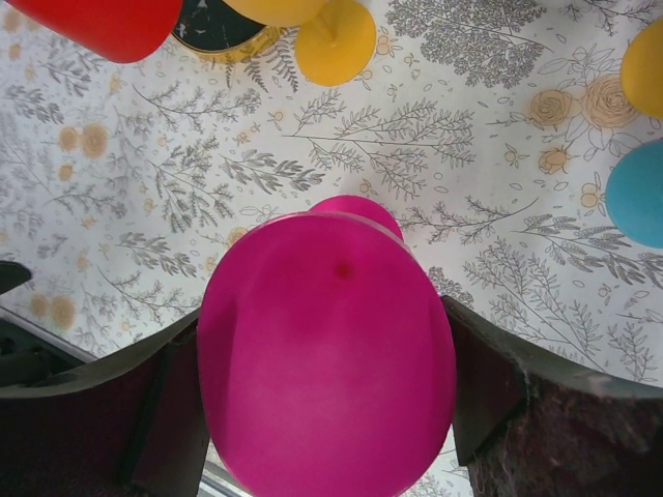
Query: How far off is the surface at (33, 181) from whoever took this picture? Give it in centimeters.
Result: It's 48.2 centimeters away.
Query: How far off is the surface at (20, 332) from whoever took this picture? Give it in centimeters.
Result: It's 48.2 centimeters away.
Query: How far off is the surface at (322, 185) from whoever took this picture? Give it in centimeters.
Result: It's 36.0 centimeters away.
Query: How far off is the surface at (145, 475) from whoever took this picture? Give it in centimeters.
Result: It's 7.1 centimeters away.
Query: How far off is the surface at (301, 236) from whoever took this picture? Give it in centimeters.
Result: It's 10.1 centimeters away.
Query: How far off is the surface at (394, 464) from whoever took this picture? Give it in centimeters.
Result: It's 10.2 centimeters away.
